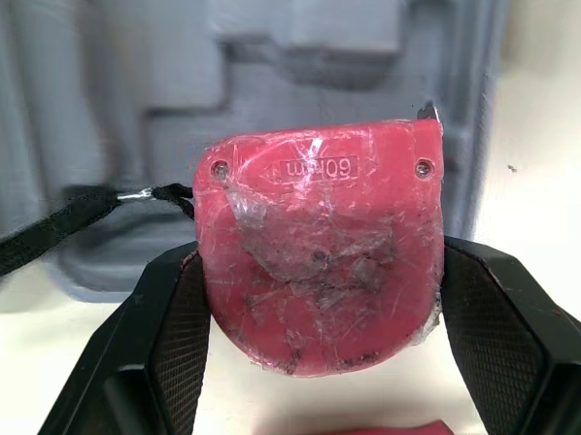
Query: How far is the tape measure seen at (318, 264) from where the picture was taken? Reply in plain English.
Result: The distance from the camera to the tape measure seen at (318, 264) is 8.4 centimetres.
Query: Give me the range from the camera to the point at (427, 293). Reply in plain English.
Result: Measured from the camera, the point at (427, 293) is 8.5 centimetres away.
Query: what is distance between the point at (156, 100) and the tape measure seen at (318, 264)
Reply in plain English.
Result: The distance of the point at (156, 100) from the tape measure seen at (318, 264) is about 6.0 centimetres.
Query: how far away is the point at (427, 293) from the point at (466, 51)
Reply in plain English.
Result: A string stretched from the point at (466, 51) to the point at (427, 293) would measure 6.5 centimetres.
